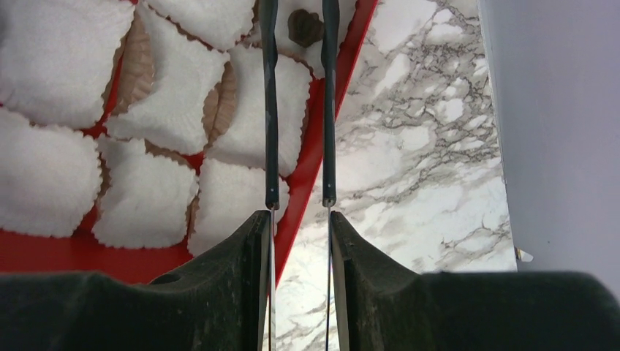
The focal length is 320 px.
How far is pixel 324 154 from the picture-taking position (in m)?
0.143

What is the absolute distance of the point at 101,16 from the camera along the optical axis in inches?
7.42

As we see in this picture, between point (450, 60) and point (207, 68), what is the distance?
0.203m

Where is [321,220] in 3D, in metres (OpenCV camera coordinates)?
(0.009, 0.040, 0.294)

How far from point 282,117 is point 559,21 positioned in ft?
0.734

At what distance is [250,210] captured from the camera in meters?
0.265

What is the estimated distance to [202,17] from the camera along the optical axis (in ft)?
0.668

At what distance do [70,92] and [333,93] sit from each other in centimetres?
17.3

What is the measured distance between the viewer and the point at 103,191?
0.707 ft

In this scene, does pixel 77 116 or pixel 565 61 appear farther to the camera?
pixel 565 61

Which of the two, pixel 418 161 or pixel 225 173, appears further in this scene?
pixel 418 161

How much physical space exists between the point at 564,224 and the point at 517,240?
75 millimetres

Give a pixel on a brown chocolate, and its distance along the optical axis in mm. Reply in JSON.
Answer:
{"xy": [305, 28], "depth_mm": 221}

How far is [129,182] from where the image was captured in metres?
0.231

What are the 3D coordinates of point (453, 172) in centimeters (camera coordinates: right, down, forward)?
(14.2, -0.5, 31.8)

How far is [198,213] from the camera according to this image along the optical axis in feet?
0.787

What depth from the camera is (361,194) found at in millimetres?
297

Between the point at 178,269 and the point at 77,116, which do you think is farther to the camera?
the point at 77,116
